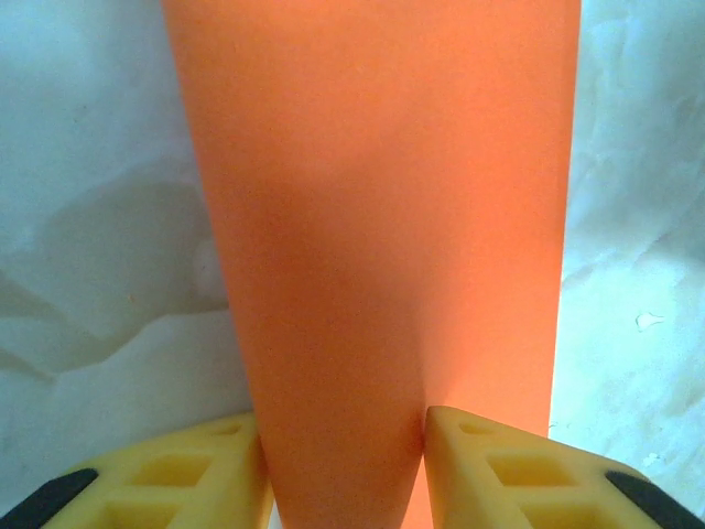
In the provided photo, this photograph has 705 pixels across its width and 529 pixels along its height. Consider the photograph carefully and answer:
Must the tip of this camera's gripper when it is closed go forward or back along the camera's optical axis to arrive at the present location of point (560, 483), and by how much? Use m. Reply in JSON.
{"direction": "back", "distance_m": 0.028}

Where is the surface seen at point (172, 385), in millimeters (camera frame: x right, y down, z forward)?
(-32, 21, 79)

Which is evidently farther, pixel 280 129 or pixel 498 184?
pixel 498 184

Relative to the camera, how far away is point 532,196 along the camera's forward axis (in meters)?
0.098

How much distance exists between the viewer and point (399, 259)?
0.083 m

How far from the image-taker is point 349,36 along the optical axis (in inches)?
2.70

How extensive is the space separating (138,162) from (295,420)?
52 millimetres

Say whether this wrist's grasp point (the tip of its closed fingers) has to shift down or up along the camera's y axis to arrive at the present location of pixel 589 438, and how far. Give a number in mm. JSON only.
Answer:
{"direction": "down", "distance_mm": 25}

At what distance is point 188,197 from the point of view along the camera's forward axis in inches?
2.81

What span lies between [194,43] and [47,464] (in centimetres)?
7.3

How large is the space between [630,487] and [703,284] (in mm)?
133

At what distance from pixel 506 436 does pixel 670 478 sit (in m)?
0.176

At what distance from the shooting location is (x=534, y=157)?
9.5 cm

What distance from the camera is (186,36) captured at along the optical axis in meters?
0.062

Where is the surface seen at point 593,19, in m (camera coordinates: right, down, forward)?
(0.057, -0.057, 0.099)

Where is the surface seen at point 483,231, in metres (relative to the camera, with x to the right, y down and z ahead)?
(0.030, -0.008, 0.093)

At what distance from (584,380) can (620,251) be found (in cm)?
4.3

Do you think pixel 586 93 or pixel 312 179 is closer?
pixel 312 179

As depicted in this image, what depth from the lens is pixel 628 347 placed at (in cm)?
14.5

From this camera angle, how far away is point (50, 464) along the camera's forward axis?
0.073 meters

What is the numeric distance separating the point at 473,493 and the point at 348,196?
50 millimetres

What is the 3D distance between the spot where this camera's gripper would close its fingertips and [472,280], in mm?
42

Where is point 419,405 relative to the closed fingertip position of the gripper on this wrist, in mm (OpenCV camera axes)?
(15, -4, 2)

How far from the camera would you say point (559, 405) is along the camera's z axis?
0.136 m

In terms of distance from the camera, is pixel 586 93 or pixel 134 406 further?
pixel 586 93
